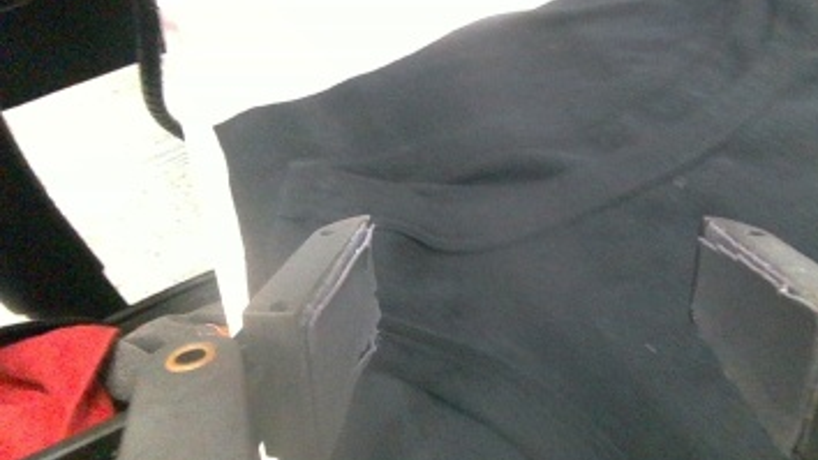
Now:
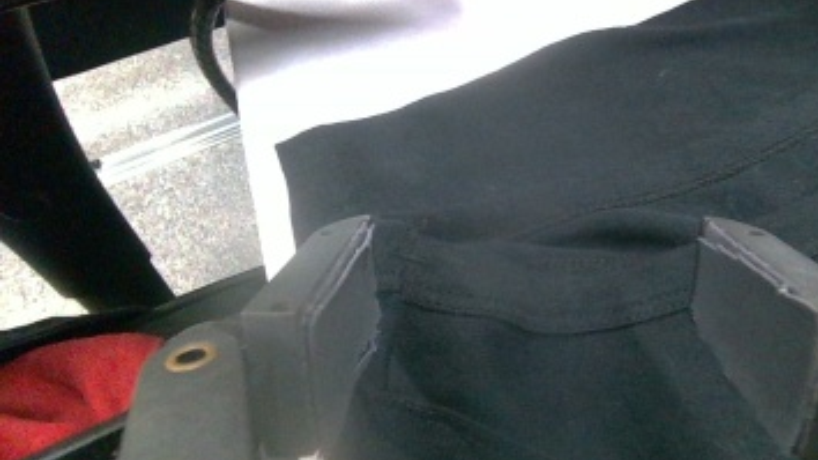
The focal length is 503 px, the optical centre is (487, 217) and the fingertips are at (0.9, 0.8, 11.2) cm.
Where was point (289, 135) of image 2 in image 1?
[227, 117]
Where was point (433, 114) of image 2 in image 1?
[357, 91]
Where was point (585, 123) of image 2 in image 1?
[488, 89]
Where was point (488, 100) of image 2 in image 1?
[405, 76]
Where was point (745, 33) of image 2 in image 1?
[623, 9]
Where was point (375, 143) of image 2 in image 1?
[307, 117]
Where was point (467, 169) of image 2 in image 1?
[388, 131]
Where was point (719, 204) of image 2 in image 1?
[595, 142]
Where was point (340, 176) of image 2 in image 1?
[274, 145]
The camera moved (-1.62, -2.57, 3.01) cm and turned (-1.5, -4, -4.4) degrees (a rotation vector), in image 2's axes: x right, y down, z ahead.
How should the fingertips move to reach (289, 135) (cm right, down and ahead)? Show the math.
Same point in image 1: (227, 117)
Lens distortion: small
Corrected for the turn = (227, 117) rotated by (1.5, 4, 4.4) degrees = (277, 89)
Disparity in y = 89 - 135 = -46 px
Pixels from centre = 89 - 217 = -128 px
Depth = (focal length * move down - pixels from centre * move ahead) / disparity = (503 * (-2.57) - (-128) * 3.01) / (-46) = (-1292.71 - (-385.28)) / (-46) = -907.43 / (-46) = 19.7 cm
Right of the camera = (x - centre x) * depth / focal length = (289 - 487) * 19.7 / 503 = -7.8 cm
Down from the camera = (y - centre y) * depth / focal length = (135 - 217) * 19.7 / 503 = -3.2 cm
From the fingertips = (right, down, depth) - fingertips = (-7.8, -3.2, 19.7) - (0.9, 0.8, 11.2) = (-8.7, -4.0, 8.5) cm
Would closing now pinch that exact spot? no
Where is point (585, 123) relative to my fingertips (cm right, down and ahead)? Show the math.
Same point in image 1: (488, 89)
Lens distortion: small
Corrected for the turn = (488, 89) rotated by (1.5, 4, 4.4) degrees = (534, 76)
Disparity in x = 534 - 585 = -51 px
Pixels from centre = 534 - 487 = 47 px
Depth = (focal length * move right - pixels from centre * move ahead) / disparity = (503 * (-1.62) - 47 * 3.01) / (-51) = (-814.86 - 141.47) / (-51) = -956.33 / (-51) = 18.8 cm
Right of the camera = (x - centre x) * depth / focal length = (585 - 487) * 18.8 / 503 = 3.7 cm
Down from the camera = (y - centre y) * depth / focal length = (123 - 217) * 18.8 / 503 = -3.5 cm
From the fingertips = (right, down, depth) - fingertips = (3.7, -3.5, 18.8) - (0.9, 0.8, 11.2) = (2.8, -4.3, 7.6) cm
Would closing now pinch that exact spot? no
